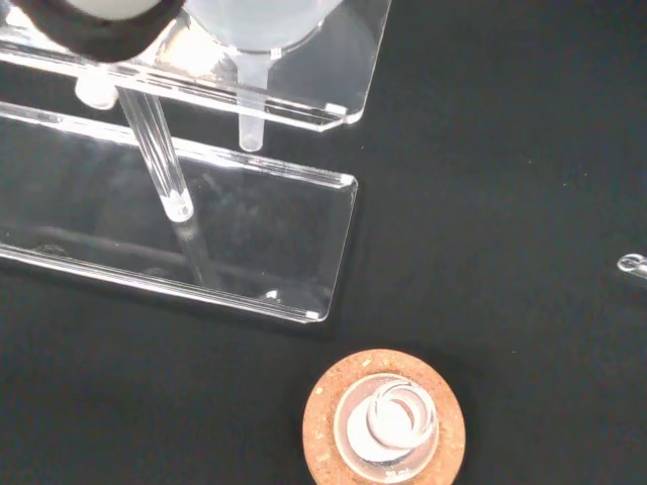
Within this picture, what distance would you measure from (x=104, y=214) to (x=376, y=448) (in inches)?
8.34

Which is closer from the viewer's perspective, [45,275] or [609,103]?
[45,275]

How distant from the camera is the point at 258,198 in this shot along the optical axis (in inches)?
15.05

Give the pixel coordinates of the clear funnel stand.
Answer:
(254, 232)

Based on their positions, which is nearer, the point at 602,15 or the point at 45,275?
the point at 45,275

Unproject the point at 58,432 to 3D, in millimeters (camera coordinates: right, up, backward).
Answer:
(-139, -98, -322)

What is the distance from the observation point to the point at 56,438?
1.054ft

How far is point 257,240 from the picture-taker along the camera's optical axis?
371mm

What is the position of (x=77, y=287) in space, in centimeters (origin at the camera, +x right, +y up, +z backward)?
(-14.2, -2.5, -35.4)

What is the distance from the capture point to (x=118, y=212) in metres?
0.374

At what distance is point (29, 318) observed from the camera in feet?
1.136

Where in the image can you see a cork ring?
[384, 418]

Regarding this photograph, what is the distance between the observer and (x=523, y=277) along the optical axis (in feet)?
1.208

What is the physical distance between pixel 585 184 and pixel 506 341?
0.121 m

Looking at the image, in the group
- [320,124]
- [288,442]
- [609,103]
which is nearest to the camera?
[320,124]

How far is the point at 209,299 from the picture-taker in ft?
1.163

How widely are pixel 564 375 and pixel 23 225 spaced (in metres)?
0.323

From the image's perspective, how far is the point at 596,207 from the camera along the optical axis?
389 mm
